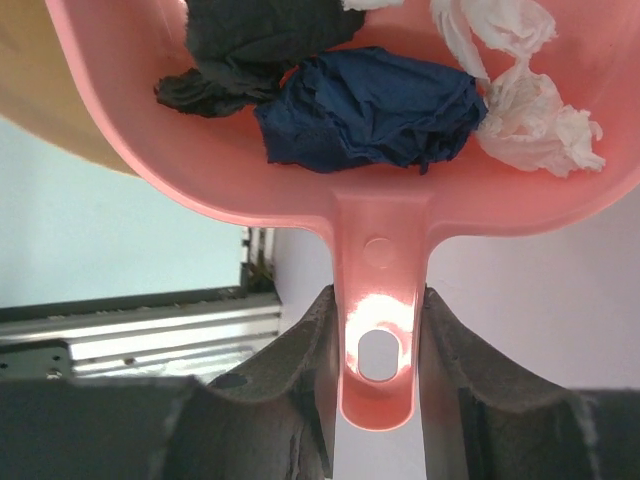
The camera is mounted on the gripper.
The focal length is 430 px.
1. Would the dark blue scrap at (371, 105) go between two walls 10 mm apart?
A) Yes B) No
B
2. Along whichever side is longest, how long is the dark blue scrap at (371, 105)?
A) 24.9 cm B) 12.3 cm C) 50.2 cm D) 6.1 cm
D
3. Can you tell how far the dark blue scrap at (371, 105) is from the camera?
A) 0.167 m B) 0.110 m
B
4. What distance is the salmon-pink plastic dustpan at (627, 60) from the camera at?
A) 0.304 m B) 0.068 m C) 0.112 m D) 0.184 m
C
